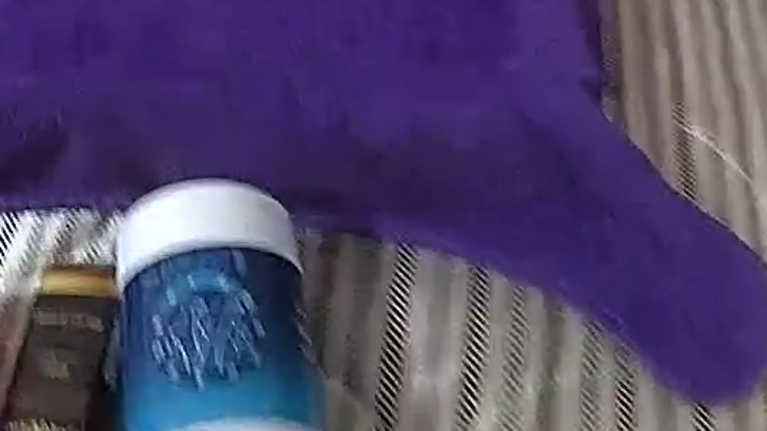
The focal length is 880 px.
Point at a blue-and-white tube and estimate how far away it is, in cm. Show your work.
Position in the image: (225, 394)
Edges: (119, 419), (322, 392)
Span in pixels = sqrt((322 - 119)**2 + (419 - 392)**2) = 205 px
Real span ~ 3.5 cm
Distance = focal length * real span / span in pixels = 880 * 3.5 / 205 = 15.0 cm
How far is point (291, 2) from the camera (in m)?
0.23
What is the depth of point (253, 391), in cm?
13.9
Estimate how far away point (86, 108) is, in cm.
16.5
